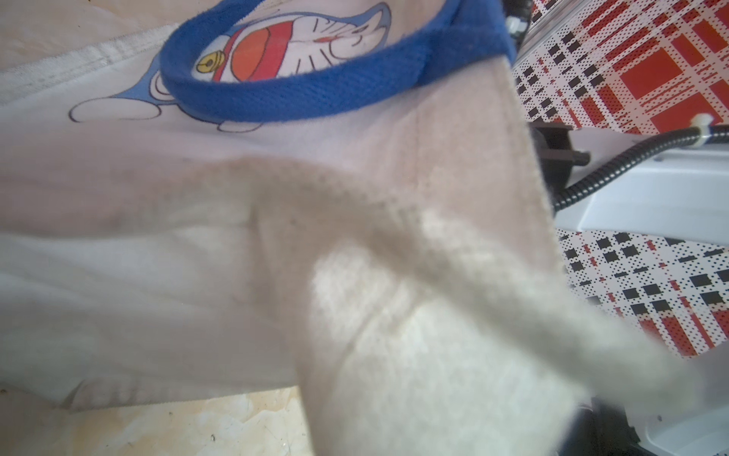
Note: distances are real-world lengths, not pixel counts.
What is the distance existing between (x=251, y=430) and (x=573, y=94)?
890 mm

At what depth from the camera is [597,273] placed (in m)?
0.605

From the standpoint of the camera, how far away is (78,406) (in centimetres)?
15.3

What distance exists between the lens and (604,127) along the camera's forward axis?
60.1 centimetres

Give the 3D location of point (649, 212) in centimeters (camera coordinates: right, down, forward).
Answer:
(17.4, -0.7, 15.7)

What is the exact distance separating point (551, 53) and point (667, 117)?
0.305m

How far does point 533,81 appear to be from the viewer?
2.376ft

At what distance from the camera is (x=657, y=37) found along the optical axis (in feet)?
1.763

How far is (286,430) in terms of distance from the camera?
0.692ft

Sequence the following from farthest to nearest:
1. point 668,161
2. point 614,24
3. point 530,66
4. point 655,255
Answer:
1. point 530,66
2. point 614,24
3. point 655,255
4. point 668,161

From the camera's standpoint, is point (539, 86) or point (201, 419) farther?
point (539, 86)

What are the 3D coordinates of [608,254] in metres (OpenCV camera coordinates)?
(0.558, 0.063, 0.588)

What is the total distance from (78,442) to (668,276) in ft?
2.834

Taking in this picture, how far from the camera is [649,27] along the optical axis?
54.7 centimetres

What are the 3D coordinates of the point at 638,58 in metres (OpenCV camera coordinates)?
(0.597, -0.342, 0.559)

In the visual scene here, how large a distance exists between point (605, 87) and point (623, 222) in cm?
66.4

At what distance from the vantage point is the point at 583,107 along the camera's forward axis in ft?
2.074

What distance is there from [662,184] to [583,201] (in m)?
0.037

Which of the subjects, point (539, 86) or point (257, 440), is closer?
point (257, 440)

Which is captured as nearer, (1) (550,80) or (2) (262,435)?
(2) (262,435)

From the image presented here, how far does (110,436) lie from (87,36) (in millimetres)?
314

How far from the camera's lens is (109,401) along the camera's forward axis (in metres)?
0.160

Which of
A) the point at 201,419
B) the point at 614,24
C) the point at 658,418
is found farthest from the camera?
the point at 614,24
